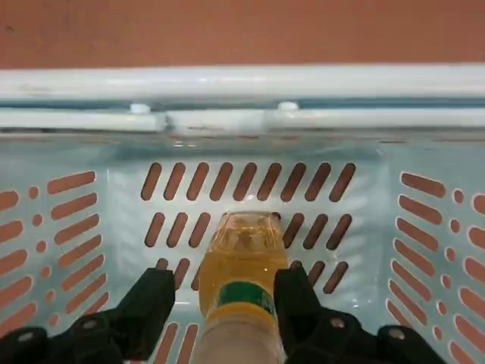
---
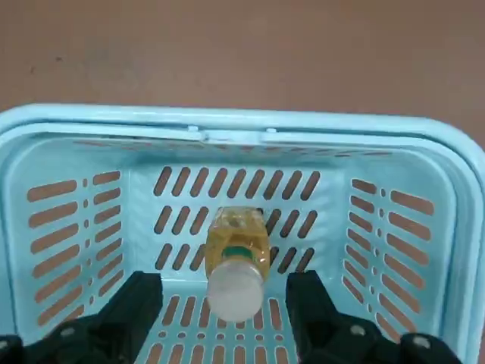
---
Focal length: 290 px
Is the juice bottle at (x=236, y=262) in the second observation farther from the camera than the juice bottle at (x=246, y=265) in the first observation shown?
yes

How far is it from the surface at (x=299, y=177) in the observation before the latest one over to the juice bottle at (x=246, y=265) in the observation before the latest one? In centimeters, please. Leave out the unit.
11

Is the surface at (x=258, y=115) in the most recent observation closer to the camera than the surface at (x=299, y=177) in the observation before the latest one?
yes

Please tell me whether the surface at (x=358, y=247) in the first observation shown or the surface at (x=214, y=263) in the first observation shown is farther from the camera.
surface at (x=358, y=247) in the first observation shown

